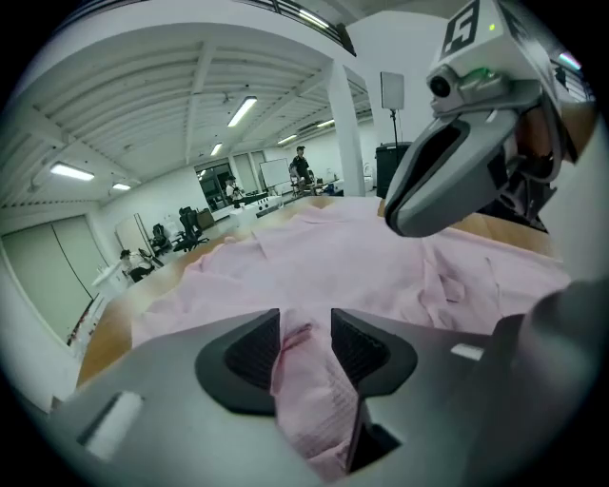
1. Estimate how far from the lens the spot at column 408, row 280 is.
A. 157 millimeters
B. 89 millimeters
A
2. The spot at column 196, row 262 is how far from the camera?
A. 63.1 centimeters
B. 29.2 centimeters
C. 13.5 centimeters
B
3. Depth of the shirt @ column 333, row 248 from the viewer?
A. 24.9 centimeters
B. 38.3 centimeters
A
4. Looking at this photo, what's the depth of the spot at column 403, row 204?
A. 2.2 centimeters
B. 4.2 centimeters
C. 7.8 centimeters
C
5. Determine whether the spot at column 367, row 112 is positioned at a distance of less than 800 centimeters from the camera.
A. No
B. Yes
B
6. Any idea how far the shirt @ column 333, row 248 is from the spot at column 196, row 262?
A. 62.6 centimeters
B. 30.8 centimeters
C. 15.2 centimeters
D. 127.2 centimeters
B
